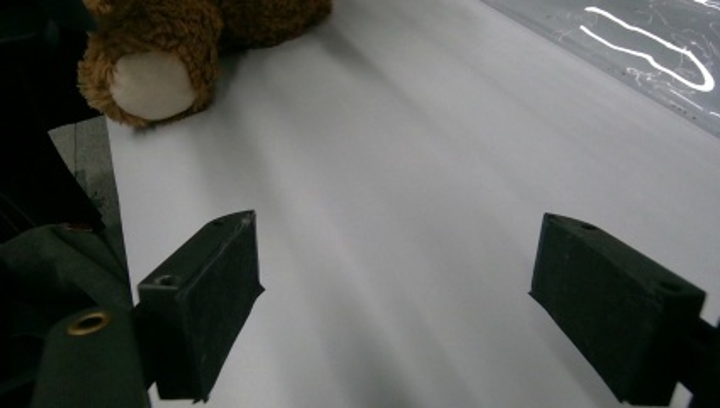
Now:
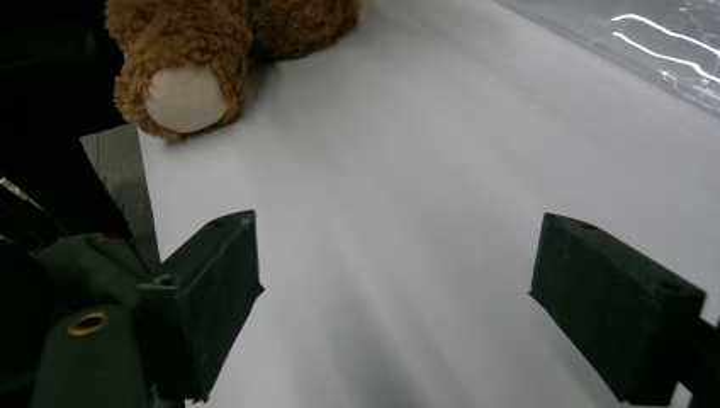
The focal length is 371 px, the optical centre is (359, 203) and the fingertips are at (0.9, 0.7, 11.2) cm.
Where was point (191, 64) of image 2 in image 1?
[156, 49]
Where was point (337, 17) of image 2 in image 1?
[309, 6]
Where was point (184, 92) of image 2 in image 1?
[150, 79]
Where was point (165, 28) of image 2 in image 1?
[129, 12]
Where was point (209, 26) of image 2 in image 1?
[176, 11]
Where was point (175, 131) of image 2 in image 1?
[143, 118]
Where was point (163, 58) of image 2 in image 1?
[127, 43]
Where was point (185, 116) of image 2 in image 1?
[153, 103]
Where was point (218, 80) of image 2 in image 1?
[185, 67]
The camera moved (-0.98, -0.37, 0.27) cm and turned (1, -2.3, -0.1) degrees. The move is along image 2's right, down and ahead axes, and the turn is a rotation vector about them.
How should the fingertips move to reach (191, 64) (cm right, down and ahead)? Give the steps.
Match in image 1: (156, 49)
Lens distortion: small
With the camera's turn undone = (156, 49) rotated by (-1, 2.3, 0.1) degrees = (177, 59)
Parallax in x = 177 − 191 = -14 px
Pixels from centre = 177 − 359 = -182 px
Depth = (focal length × move right − pixels from centre × move ahead) / parallax = (371 × (-0.98) − (-182) × 0.27) / (-14) = (-363.58 − (-49.14)) / (-14) = -314.44 / (-14) = 22.5 cm
Right of the camera ≈ -10.3 cm
Down from the camera ≈ -8.6 cm
From the fingertips = (right, down, depth) − fingertips = (-10.3, -8.6, 22.5) − (0.9, 0.7, 11.2) = (-11.2, -9.3, 11.3) cm
Between the fingers? no
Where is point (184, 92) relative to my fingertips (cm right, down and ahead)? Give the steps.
Match in image 1: (150, 79)
Lens distortion: small, but the point shifts too little to triangulate reliably
Depth ≈ 22.0 cm
Right of the camera ≈ -10.5 cm
Down from the camera ≈ -6.7 cm
From the fingertips = (right, down, depth) − fingertips = (-10.5, -6.7, 22.0) − (0.9, 0.7, 11.2) = (-11.4, -7.4, 10.8) cm
Between the fingers? no
